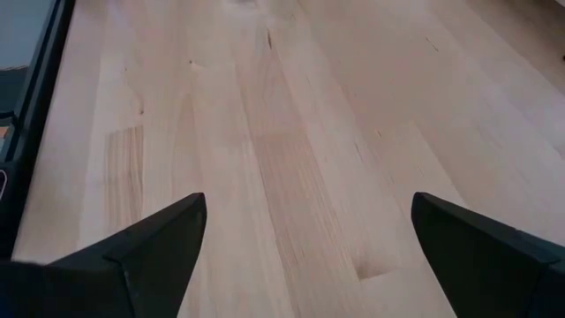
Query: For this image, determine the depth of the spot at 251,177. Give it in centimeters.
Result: 23.2
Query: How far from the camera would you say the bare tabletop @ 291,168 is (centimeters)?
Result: 23.4
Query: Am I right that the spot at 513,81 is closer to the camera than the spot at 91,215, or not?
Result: no
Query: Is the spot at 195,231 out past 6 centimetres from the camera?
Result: yes
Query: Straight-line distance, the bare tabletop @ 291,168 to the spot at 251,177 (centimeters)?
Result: 3.4
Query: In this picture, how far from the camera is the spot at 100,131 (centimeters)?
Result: 26.6
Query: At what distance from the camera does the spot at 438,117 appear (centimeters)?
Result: 25.3
